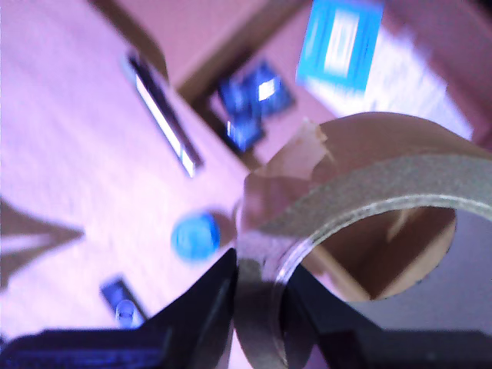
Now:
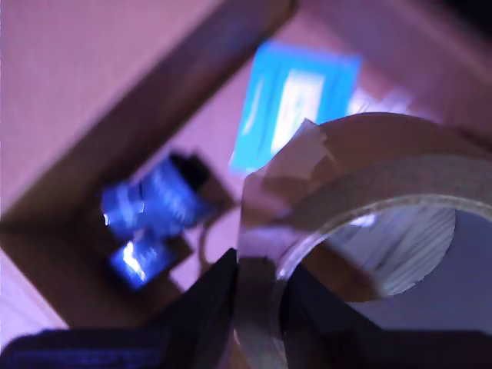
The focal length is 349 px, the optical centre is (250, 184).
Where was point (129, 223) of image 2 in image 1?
[242, 105]
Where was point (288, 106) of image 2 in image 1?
[335, 37]
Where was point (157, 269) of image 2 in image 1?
[256, 138]
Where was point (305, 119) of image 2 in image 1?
[347, 47]
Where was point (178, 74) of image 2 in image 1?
[274, 7]
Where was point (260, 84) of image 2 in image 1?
[316, 21]
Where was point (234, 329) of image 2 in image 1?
on the gripper
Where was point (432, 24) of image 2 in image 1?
out of view
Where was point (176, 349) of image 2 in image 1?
on the gripper
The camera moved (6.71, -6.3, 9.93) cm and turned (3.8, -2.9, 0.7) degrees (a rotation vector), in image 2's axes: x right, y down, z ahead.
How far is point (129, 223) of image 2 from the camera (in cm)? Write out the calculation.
Same point in image 1: (242, 105)
Lens distortion: small
With the camera's turn undone = (242, 105) rotated by (-3.8, 2.9, -0.7) degrees = (259, 129)
Shift in x = 259 - 129 = 130 px
Pixels from centre = 259 - 250 = 9 px
Depth = (focal length × move right - pixels from centre × move ahead) / shift = (349 × 6.71 - 9 × 9.93) / 130 = (2341.79 - 89.37) / 130 = 2252.42 / 130 = 17.3 cm
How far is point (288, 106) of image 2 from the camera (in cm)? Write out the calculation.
Same point in image 1: (335, 37)
Lens distortion: small
With the camera's turn undone = (335, 37) rotated by (-3.8, 2.9, -0.7) degrees = (350, 61)
Shift in x = 350 - 288 = 62 px
Pixels from centre = 350 - 250 = 100 px
Depth = (focal length × move right - pixels from centre × move ahead) / shift = (349 × 6.71 - 100 × 9.93) / 62 = (2341.79 - 993) / 62 = 1348.79 / 62 = 21.8 cm
